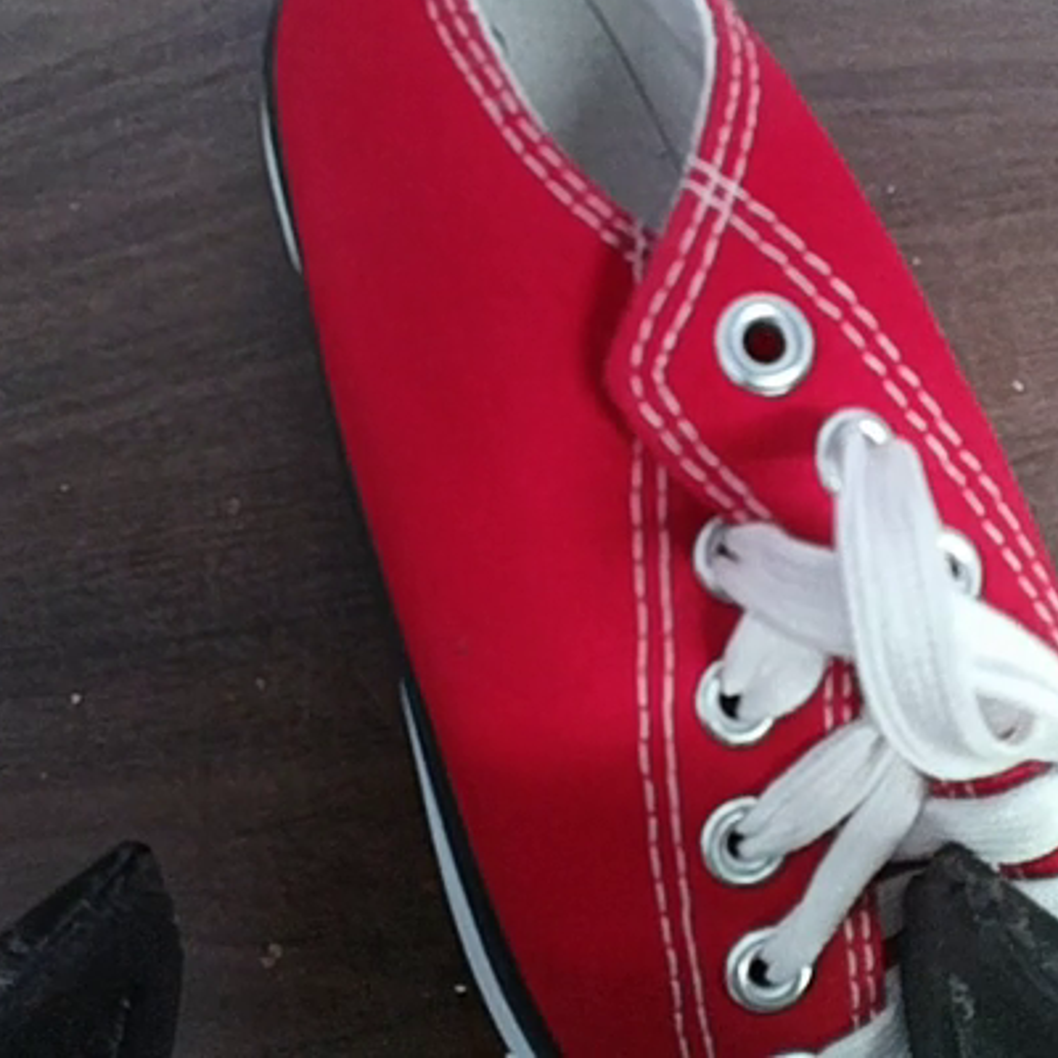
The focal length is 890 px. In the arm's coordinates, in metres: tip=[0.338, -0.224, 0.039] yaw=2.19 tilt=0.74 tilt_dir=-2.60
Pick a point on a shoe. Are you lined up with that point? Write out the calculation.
Shoe: pixel (741, 646)
Going straight down, the gripper lands at: (543, 911)
Error right in the picture ≈ 0.017 m
Error up in the picture ≈ 0.029 m
Picture right, in the arm's axes = (cos(yaw), sin(yaw)) = (cos(2.19), sin(2.19)) = (-0.580, 0.814)
Picture up, in the arm's axes = (-sin(yaw), cos(yaw)) = (-0.814, -0.580)
Move = error right * picture right + error up * picture up = 0.017 * (-0.580, 0.814) + 0.029 * (-0.814, -0.580) = (-0.033, -0.003) m
New position = tip + move = (0.338, -0.224) + (-0.033, -0.003) = (0.305, -0.227) m
Length of the move = sqrt((-0.033)^2 + (-0.003)^2) = 0.033 m
Lined up (within 0.02 m)? 0.033 >= 0.02, so no
